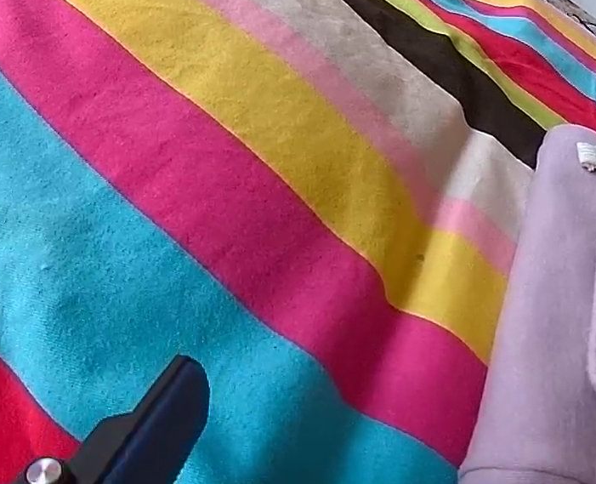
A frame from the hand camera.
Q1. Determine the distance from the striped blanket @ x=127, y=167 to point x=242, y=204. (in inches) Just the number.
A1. 1.6

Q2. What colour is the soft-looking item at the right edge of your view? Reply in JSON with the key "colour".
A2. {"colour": "light purple"}

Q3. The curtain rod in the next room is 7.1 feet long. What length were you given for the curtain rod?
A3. The curtain rod is 7.1 feet long.

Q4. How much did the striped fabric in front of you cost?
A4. I can't tell what the fabric cost from this photo.

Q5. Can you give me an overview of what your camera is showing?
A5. Most of the view is filled by a cloth with broad stripes in many bright colours, running diagonally and showing some soft folds. A smooth, pale item stands out along the right side, with a small white tag near its top. At the lower left, a dark gripper part with a round metal fastener reaches into the picture.

